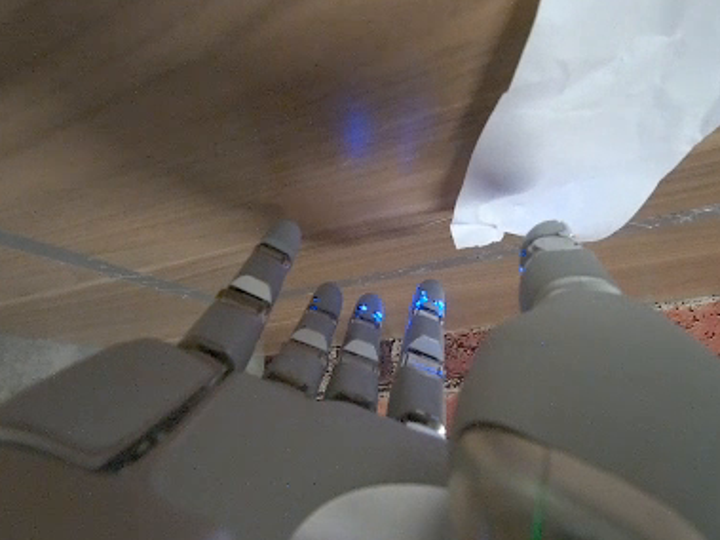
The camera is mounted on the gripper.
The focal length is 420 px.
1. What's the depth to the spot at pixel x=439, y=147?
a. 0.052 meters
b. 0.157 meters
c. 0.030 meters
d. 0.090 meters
b.
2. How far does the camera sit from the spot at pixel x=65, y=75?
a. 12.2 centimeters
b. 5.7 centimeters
a.
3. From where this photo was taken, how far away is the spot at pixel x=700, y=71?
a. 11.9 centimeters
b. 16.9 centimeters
a.
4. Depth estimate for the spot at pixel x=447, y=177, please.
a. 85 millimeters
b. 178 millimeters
b.
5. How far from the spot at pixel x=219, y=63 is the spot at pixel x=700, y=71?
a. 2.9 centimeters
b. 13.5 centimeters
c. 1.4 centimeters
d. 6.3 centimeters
b.
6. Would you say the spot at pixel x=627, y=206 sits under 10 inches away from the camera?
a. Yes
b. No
a.
